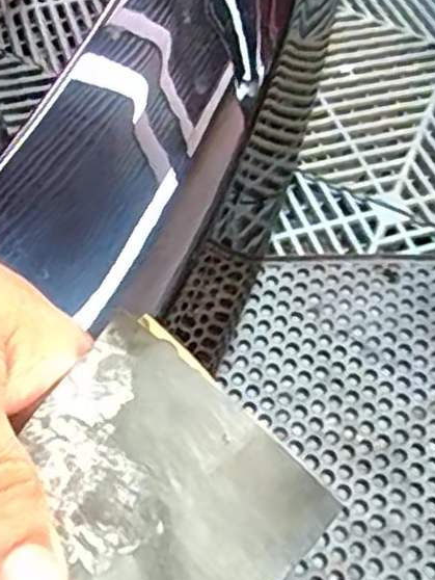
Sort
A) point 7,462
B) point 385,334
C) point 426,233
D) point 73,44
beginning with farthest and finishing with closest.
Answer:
1. point 73,44
2. point 426,233
3. point 385,334
4. point 7,462

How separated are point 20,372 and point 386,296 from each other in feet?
1.08

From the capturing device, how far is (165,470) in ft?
0.59

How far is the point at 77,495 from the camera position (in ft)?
0.60

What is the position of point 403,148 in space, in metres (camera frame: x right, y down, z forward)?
(0.139, -0.107, 0.555)

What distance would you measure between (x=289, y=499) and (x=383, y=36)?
53.8 cm

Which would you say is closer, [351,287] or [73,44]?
[351,287]

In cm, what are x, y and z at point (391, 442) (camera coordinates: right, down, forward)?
(9.6, 8.3, 43.4)

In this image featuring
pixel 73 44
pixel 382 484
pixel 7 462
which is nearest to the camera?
pixel 7 462

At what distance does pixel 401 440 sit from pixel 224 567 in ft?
0.92

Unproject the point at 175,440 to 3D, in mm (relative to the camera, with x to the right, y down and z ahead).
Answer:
(-10, 36, 183)

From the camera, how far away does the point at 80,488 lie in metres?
0.18

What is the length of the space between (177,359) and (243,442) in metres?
0.03

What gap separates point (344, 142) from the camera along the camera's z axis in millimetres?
550

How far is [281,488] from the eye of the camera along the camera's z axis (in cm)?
18.1

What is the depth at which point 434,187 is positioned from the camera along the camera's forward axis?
1.767ft

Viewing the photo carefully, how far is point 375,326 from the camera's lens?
468 mm

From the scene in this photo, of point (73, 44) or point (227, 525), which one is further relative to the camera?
point (73, 44)

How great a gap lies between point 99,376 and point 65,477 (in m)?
0.03

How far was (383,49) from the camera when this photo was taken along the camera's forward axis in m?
0.61

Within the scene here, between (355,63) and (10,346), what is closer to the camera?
(10,346)

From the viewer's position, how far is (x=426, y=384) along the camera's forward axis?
452mm

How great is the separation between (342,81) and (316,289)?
0.21 metres
